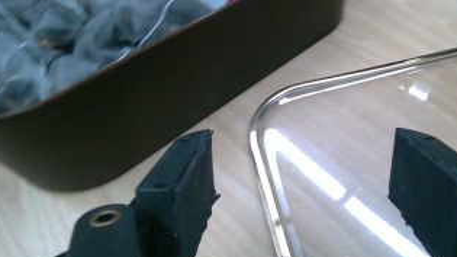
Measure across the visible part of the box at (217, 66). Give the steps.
Real size ≈ 21.4 cm
Edges: (6, 164), (342, 9)
Size in the image = √((342 - 6)² + (164 - 9)²) = 370 px
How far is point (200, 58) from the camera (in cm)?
15.9
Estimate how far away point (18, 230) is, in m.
0.154
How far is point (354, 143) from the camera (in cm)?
17.8
